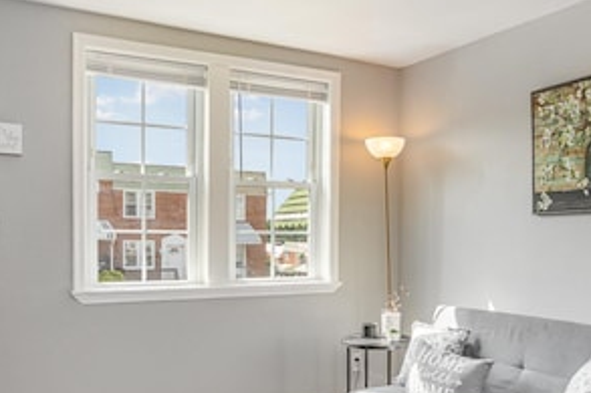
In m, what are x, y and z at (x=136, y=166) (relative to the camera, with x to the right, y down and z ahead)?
(-0.89, -0.16, 3.78)

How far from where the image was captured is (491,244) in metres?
3.64

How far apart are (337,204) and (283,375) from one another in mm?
1156

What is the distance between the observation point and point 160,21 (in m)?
3.74

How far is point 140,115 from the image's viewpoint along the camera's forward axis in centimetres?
381

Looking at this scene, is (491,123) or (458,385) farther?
(491,123)

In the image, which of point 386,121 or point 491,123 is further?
point 386,121

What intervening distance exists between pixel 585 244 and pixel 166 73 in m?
2.48

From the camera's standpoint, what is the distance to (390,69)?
4515 mm

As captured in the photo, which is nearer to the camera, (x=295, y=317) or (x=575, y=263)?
(x=575, y=263)

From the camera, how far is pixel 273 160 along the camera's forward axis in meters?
4.16

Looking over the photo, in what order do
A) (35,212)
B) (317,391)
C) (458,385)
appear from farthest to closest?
1. (317,391)
2. (35,212)
3. (458,385)

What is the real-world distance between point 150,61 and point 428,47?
1.67 m

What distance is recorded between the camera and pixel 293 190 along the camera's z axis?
4221mm

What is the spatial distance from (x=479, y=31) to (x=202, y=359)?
2.49 meters

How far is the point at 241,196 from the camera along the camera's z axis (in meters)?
4.03

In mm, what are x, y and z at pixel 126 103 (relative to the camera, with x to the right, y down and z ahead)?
(-943, -515, 3781)

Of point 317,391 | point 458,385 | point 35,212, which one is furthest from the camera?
point 317,391

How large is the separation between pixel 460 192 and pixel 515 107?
0.63 meters

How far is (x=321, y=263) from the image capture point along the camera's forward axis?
4.27 metres

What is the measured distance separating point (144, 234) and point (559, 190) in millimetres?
2302

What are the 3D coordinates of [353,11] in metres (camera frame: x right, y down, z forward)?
(0.32, -0.97, 3.44)

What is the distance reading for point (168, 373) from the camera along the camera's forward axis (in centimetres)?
372
